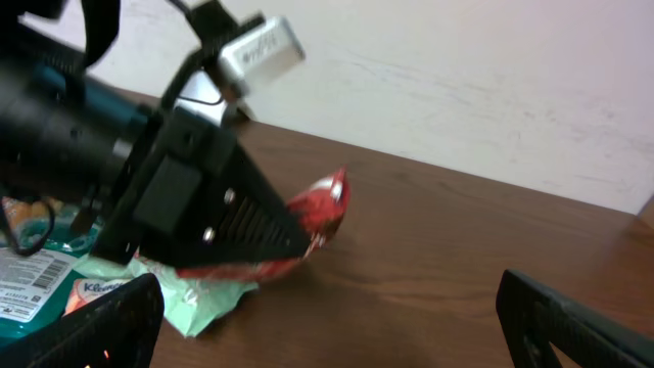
| depth at the point at x=473, y=287 | 13.8 inches |
| depth at the point at x=27, y=149 | 4.7 inches |
| depth at the point at x=205, y=64 | 6.4 inches |
